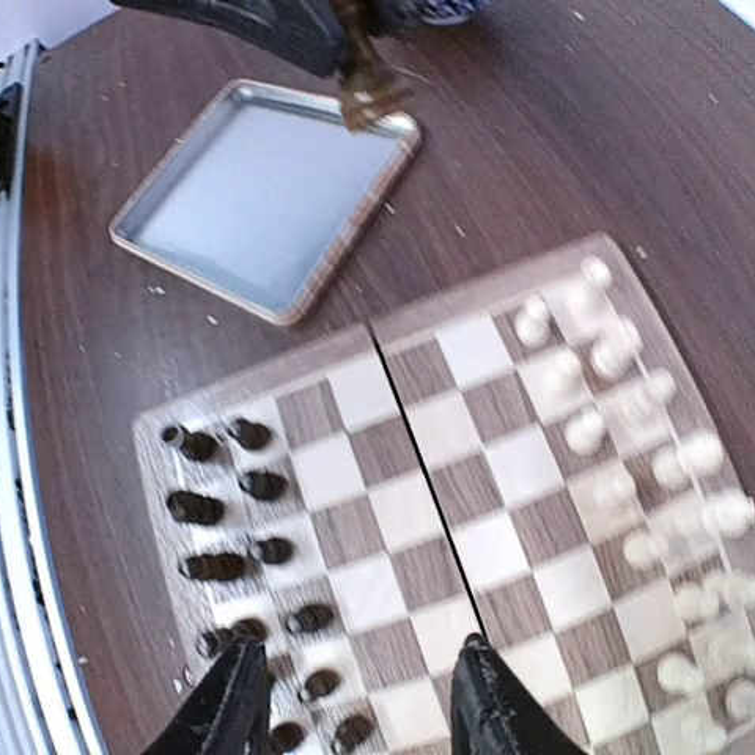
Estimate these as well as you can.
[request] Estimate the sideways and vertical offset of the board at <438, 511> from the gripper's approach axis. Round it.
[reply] In the gripper's frame, pointing the fingers straight at the board at <438, 511> calls for a shift of 4 cm to the right and 7 cm down.
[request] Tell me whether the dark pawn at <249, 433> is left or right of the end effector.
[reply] Left, judging by the image.
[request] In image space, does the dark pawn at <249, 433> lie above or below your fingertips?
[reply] In the picture, the dark pawn at <249, 433> is above the fingertips.
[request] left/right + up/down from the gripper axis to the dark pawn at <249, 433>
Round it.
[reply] Move the gripper 5 cm to the left and 4 cm down.
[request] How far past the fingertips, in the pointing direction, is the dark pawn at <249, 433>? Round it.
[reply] Around 15 cm to go.
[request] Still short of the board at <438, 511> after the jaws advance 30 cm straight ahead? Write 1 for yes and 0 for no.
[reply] 0
